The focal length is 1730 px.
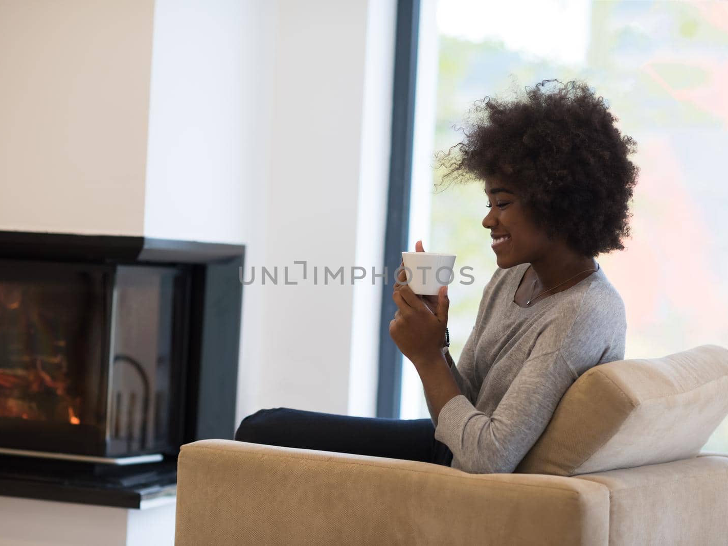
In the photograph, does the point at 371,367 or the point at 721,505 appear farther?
the point at 371,367

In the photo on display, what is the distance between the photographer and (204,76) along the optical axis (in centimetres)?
518

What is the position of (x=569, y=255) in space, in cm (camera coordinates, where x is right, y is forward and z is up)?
(37, 310, 3)

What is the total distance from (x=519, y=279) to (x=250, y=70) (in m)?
2.38

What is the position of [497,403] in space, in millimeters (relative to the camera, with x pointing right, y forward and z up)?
(236, 3060, -231)

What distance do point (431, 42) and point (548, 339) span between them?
3.62 metres

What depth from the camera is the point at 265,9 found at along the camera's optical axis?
578cm

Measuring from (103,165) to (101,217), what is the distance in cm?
14

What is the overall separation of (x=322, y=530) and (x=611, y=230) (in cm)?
83

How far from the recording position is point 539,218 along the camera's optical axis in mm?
3029

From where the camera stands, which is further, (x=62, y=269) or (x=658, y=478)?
(x=62, y=269)

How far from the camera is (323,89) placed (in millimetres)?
5894

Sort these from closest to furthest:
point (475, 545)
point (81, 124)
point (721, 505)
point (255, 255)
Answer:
point (475, 545) < point (721, 505) < point (81, 124) < point (255, 255)

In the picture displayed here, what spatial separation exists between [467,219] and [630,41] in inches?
36.4

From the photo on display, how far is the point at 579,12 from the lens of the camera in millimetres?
5797

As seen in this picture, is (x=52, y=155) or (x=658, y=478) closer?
(x=658, y=478)

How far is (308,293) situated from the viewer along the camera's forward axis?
233 inches

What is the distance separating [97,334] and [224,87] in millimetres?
870

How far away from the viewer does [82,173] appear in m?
4.83

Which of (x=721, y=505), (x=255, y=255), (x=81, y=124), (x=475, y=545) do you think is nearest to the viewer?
(x=475, y=545)

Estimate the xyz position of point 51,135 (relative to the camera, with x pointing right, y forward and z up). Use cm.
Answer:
(-88, 485, 39)

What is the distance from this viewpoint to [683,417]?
2718 mm

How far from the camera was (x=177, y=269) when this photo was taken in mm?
5462
